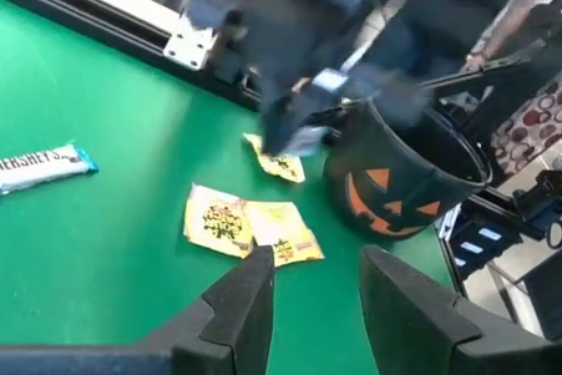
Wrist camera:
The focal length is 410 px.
Estimate how far from the lens the white-blue packet seen at column 30, row 170 is. Measure in centimetres. No need to be exact. Don't use digits.
Answer:
thirty-three centimetres
The white-blue packet seen at column 30, row 170: left or right of the hand?
Answer:
left
